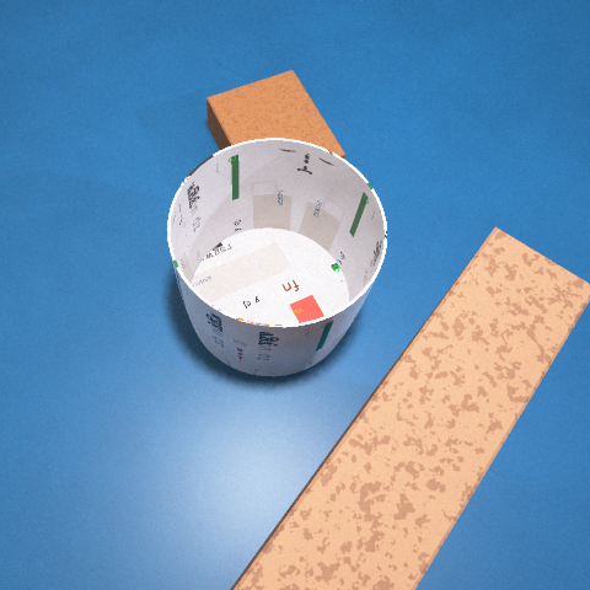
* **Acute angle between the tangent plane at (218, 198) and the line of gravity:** 2 deg
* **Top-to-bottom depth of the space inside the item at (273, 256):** 67 millimetres
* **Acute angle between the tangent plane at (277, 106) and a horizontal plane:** 0 deg
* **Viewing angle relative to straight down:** 26 deg
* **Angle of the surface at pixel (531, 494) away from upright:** 90 deg
